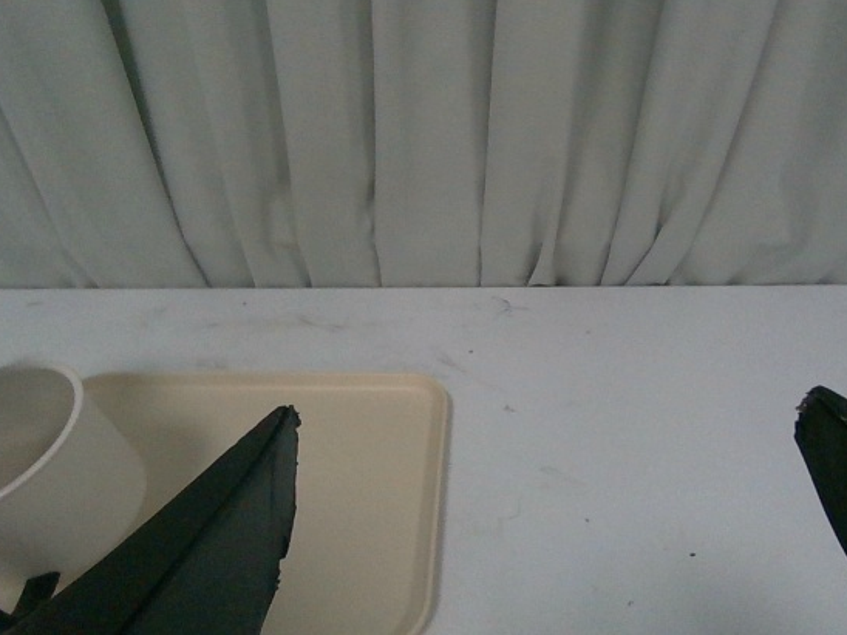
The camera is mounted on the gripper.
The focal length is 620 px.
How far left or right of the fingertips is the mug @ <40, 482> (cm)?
22.4 to the left

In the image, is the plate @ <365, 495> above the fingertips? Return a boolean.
false

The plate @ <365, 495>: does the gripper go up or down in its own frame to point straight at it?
down

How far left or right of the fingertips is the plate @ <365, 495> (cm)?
7.9 to the left

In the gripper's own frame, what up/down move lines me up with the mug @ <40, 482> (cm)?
17.3 down

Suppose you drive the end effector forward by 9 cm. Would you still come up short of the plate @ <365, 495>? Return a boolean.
true

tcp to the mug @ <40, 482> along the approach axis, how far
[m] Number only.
0.133

